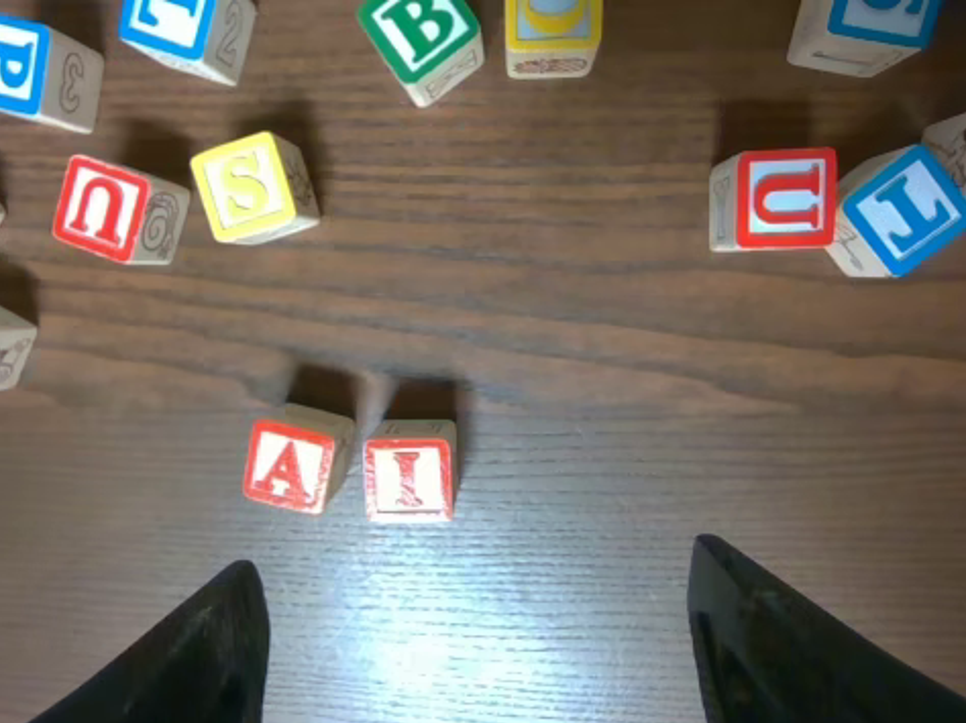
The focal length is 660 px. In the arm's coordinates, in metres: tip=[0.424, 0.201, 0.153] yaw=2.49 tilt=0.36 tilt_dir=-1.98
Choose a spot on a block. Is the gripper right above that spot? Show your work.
Block: pixel (31, 72)
Going straight down, the gripper lands at: (497, 421)
Gap right in the image ≈ -0.156 m
Gap up in the image ≈ 0.122 m
Image right, in the arm's axes = (cos(yaw), sin(yaw)) = (cos(2.49), sin(2.49)) = (-0.795, 0.606)
Image up, in the arm's axes = (-sin(yaw), cos(yaw)) = (-0.606, -0.795)
Move = gap right × image right + gap up × image up = -0.156 × (-0.795, 0.606) + 0.122 × (-0.606, -0.795) = (0.050, -0.192) m
New position = tip + move = (0.424, 0.201) + (0.050, -0.192) = (0.474, 0.009) m
Length of the move = √(0.050² + (-0.192)²) = 0.198 m
Lined up (within 0.02 m)? 0.198 ≥ 0.02, so no
